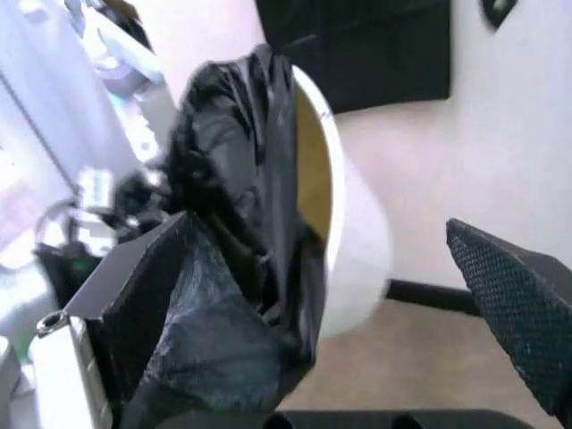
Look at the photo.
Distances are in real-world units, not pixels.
> Q: distance between pixel [406, 29] and pixel [424, 163]? Reply in plain English.
In the real scene, pixel [406, 29] and pixel [424, 163] are separated by 20.0 cm, point to point.
> Is pixel [406, 29] nearer the camera than pixel [424, 163], or is it the reverse? Reply in plain English.
In the comparison between pixel [406, 29] and pixel [424, 163], the closer to the camera is pixel [406, 29].
> What is the direct line distance between pixel [461, 35] and pixel [53, 60]? Reply in plain English.
The vector from pixel [461, 35] to pixel [53, 60] has a length of 134.0 cm.
> What depth would a depth sensor at the camera report for pixel [416, 298]? Reply in plain English.
The estimated depth of pixel [416, 298] from the camera is 72.5 cm.
> What's the distance to pixel [461, 35] from the camera position? Reply in plain English.
Along the camera's viewing axis, pixel [461, 35] is 43.8 cm out.
> If you measured straight from pixel [416, 298] to pixel [507, 287] with a ruler, what would you get? Reply in plain English.
The segment joining pixel [416, 298] and pixel [507, 287] has a length of 70.5 cm.
